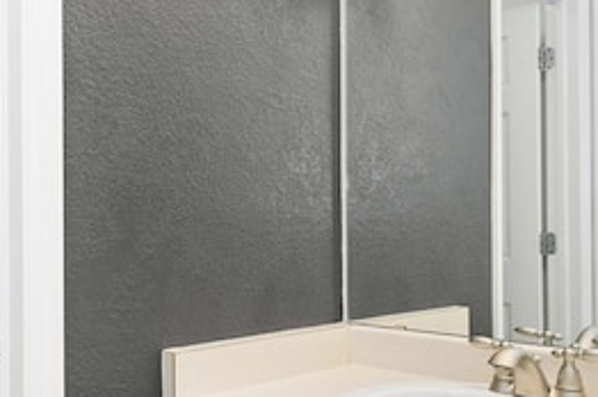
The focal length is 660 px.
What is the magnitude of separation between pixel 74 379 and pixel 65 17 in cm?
58

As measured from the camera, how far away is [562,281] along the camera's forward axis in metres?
1.34

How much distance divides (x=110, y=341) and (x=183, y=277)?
0.19m

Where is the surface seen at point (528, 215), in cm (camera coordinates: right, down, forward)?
(43, 4, 142)

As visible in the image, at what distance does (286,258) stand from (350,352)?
282 millimetres

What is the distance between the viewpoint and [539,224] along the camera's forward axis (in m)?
1.40

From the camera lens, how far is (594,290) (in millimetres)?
1290

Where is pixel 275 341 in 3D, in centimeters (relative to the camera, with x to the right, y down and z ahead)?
(-5, 28, 132)

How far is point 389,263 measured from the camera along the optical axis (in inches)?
60.9

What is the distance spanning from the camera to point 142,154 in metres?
1.12

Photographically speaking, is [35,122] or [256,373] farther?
[256,373]

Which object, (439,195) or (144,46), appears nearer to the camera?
(144,46)

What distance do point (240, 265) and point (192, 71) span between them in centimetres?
38

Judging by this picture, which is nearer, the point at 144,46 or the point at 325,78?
the point at 144,46

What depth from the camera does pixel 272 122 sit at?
54.9 inches

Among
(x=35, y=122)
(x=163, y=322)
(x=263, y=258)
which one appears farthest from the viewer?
(x=263, y=258)

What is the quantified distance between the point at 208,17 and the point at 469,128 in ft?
2.00

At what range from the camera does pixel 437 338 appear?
55.6 inches

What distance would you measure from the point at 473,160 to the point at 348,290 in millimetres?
377

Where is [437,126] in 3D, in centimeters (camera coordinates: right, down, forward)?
(28, -15, 155)

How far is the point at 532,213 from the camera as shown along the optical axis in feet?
4.64

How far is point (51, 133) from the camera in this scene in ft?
3.20

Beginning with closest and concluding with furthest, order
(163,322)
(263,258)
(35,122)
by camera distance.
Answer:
(35,122) → (163,322) → (263,258)
